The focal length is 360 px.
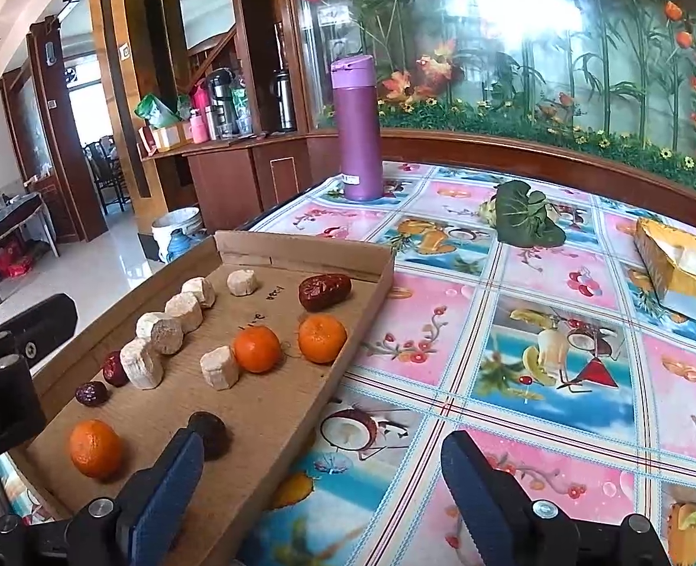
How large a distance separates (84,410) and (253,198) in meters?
1.433

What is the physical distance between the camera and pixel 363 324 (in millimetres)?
241

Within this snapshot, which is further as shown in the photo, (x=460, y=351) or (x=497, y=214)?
(x=497, y=214)

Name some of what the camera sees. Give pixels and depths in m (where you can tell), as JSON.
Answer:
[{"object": "purple flask", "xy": [357, 127], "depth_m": 0.483}, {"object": "dark plum", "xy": [210, 434], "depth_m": 0.171}, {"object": "shallow cardboard tray", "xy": [362, 311]}]

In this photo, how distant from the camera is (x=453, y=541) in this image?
0.132 meters

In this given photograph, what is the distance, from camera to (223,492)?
0.515 feet

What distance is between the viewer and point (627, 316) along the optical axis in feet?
0.867

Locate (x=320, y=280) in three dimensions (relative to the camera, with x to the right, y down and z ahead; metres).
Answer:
(-0.021, -0.002, 0.287)

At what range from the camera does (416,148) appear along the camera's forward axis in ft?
4.182

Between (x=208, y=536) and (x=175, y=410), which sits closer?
(x=208, y=536)

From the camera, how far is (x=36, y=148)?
278.3cm

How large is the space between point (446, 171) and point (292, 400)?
0.517 metres

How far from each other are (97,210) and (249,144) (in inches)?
102.52

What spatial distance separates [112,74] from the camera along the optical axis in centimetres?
158.7

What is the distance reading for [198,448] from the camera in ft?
0.304

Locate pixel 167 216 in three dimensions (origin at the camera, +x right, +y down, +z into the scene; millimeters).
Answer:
(-1030, -417, 1903)

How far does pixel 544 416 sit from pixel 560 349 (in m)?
0.071

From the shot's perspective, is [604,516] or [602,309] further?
[602,309]
